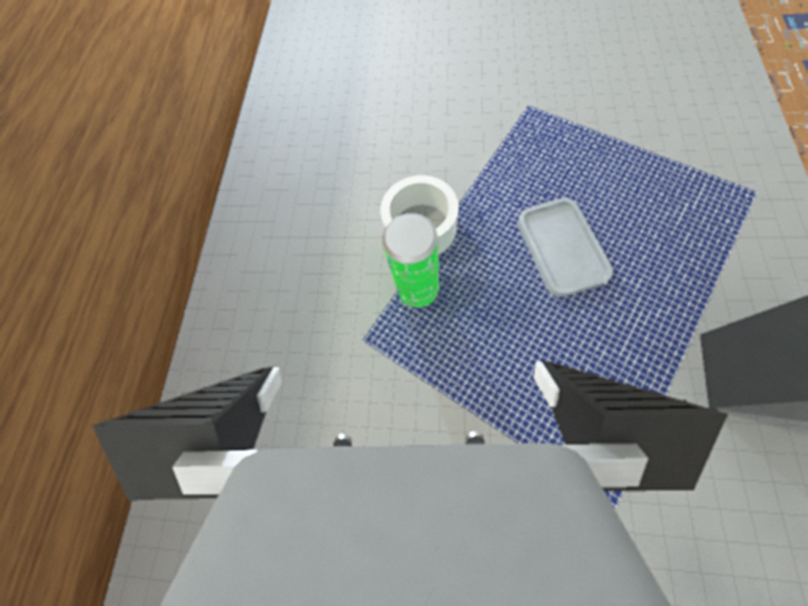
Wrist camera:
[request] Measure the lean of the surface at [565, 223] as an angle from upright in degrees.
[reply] approx. 90 degrees
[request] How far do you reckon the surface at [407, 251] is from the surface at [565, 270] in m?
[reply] approx. 0.228 meters
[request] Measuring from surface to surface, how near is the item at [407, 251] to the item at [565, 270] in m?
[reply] approx. 0.126 meters
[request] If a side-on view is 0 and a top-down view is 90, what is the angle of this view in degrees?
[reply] approx. 70 degrees
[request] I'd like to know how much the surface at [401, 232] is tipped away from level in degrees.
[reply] approx. 0 degrees
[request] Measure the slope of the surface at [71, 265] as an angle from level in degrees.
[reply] approx. 90 degrees
